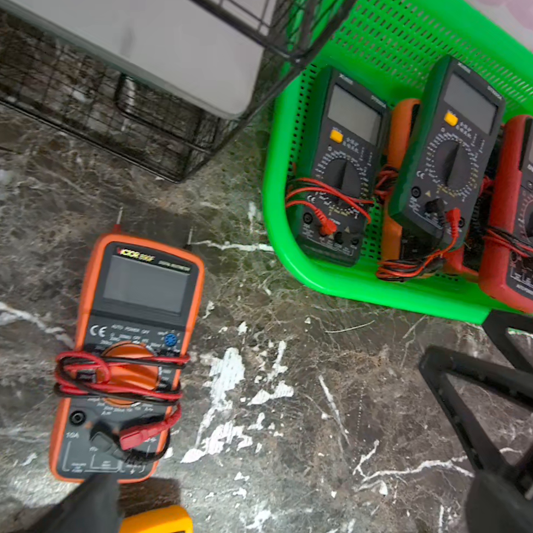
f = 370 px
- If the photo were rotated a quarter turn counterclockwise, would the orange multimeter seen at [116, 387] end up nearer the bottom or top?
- bottom
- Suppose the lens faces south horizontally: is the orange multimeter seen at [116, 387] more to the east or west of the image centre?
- east
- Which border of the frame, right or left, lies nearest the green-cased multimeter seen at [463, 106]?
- right
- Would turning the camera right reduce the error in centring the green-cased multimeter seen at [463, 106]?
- yes
